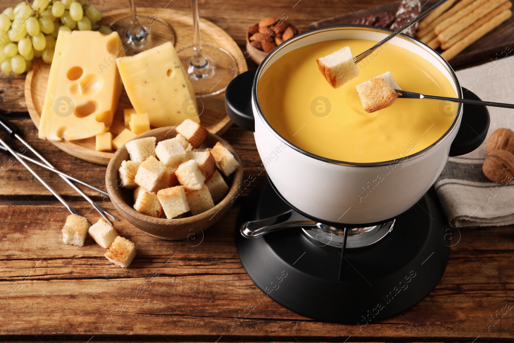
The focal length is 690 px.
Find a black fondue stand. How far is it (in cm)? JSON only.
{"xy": [347, 267], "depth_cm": 67.4}
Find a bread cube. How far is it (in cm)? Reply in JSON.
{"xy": [377, 92], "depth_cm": 56.8}
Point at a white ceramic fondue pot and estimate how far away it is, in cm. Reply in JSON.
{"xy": [343, 177], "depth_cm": 55.6}
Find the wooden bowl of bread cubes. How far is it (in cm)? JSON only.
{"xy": [174, 180], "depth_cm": 72.9}
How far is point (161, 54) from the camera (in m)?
0.817
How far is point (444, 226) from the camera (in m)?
0.726
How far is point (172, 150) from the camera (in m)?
0.722
